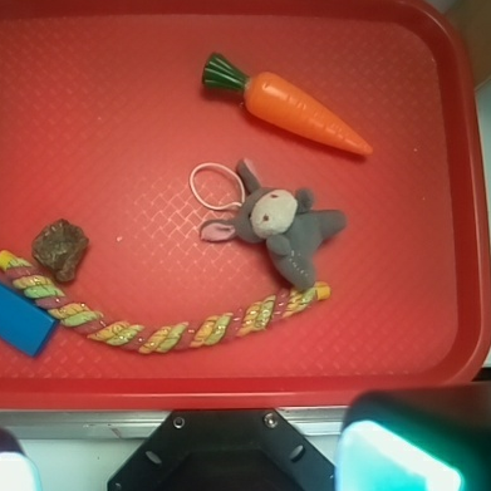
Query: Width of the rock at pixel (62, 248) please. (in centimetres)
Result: 3.3
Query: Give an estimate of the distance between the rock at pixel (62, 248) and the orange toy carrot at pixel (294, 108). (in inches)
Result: 7.0
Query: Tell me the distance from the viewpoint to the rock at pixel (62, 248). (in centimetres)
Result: 25.9
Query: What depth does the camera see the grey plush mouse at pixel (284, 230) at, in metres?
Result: 0.254
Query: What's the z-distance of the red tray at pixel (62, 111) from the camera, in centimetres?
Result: 29.1
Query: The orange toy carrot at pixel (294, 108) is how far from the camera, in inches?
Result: 10.7
